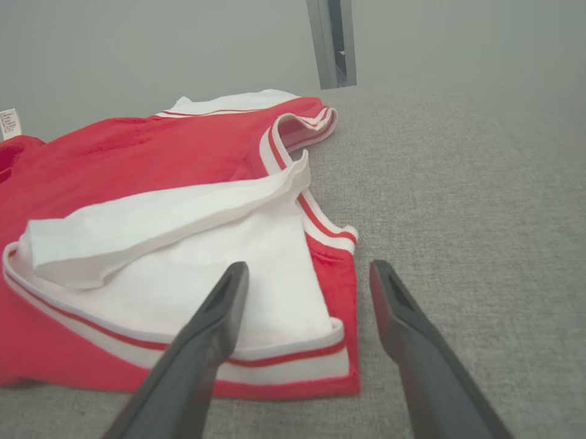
In camera coordinates, the point at <470, 330> has a depth of 101 mm.
The point at <268, 370> and the point at <468, 327> sit about 72 mm from each other.
From the viewpoint of this photo, the point at <433, 255> is 127 mm away.
Depth-wise, of the point at <318, 30> and the point at <468, 327>, the nearer is the point at <468, 327>.
The distance between the lens and the point at <566, 411> is 78 mm.
A straight line from the point at <433, 255> to the point at <571, 192> would be 80 mm long.
For the point at <268, 370> versus the point at <571, 192>, closer to the camera is the point at <268, 370>.
Measured in 3D, the distance from the point at <470, 330> to the point at <318, 30> is 579 mm.
